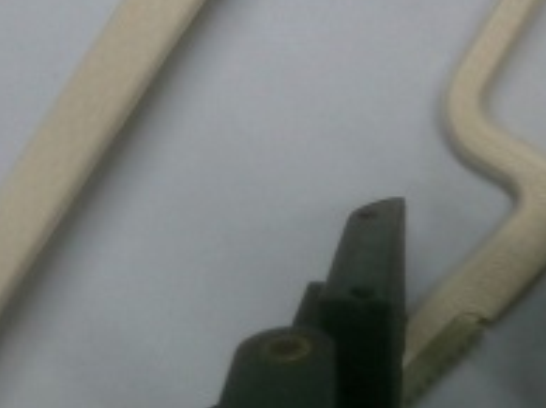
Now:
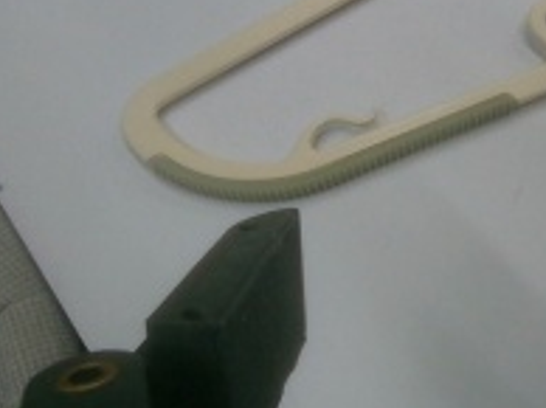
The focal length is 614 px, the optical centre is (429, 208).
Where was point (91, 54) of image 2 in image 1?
out of view
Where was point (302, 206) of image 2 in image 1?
out of view
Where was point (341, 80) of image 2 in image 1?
out of view
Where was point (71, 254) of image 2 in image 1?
out of view
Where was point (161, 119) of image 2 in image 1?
out of view
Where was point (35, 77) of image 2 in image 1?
out of view
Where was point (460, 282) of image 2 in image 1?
[261, 84]
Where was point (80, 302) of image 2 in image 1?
out of view
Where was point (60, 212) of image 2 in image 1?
out of view
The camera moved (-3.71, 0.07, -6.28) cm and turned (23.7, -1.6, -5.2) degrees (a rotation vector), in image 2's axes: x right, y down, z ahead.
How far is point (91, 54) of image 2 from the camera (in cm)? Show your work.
Match in image 1: out of view, so can't triangulate
Estimated depth ≈ 22.5 cm
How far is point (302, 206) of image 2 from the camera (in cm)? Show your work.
Match in image 1: out of view, so can't triangulate
Estimated depth ≈ 19.2 cm
